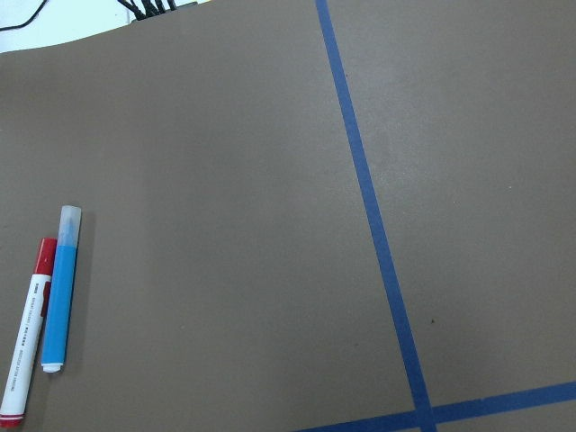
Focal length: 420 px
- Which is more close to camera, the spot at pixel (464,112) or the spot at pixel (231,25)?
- The spot at pixel (464,112)
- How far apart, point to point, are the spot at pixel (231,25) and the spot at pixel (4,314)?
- Around 33.1 cm
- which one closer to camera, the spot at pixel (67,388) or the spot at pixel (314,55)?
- The spot at pixel (67,388)
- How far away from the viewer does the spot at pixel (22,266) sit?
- Around 36.0 cm
